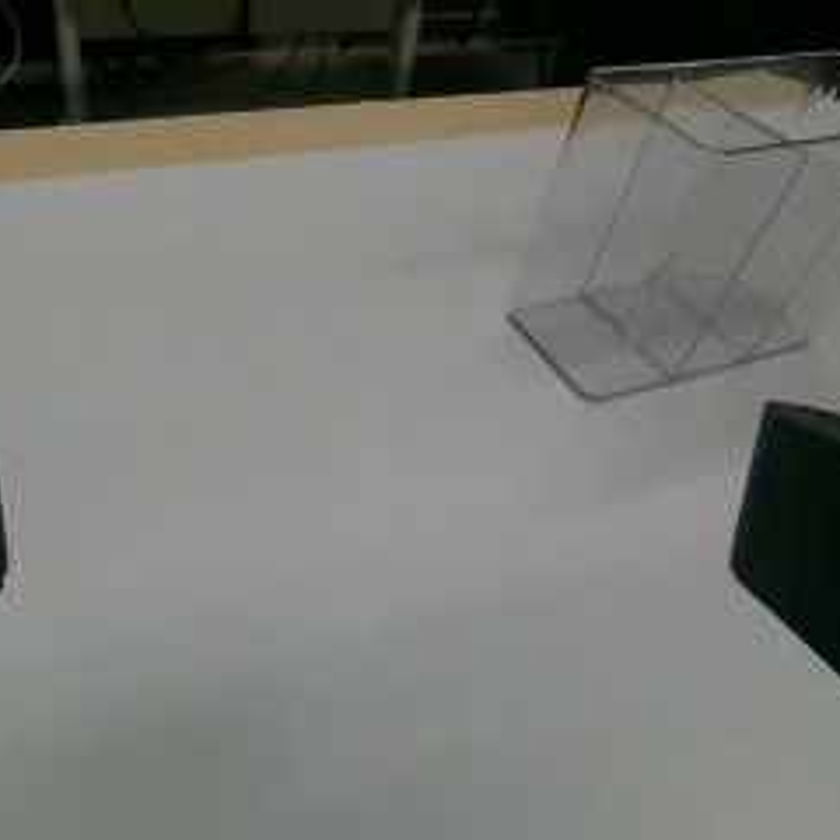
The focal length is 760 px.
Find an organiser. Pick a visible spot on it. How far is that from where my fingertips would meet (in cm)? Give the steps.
Where the fingertips would meet: at (386, 433), depth ≈ 11.2 cm
Organiser: at (712, 218), depth ≈ 23.5 cm
Forward = object depth − fingertip depth = 23.5 − 11.2 = 12.3 cm
Right of the fingertips ≈ 11.2 cm
Down from the fingertips ≈ -6.5 cm
Total distance = √(forward² + right² + down²) = √(12.3² + 11.2² + (-6.5)²) = 17.9 cm
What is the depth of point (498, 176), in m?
0.408
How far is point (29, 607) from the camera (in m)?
0.205
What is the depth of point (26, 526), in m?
0.223
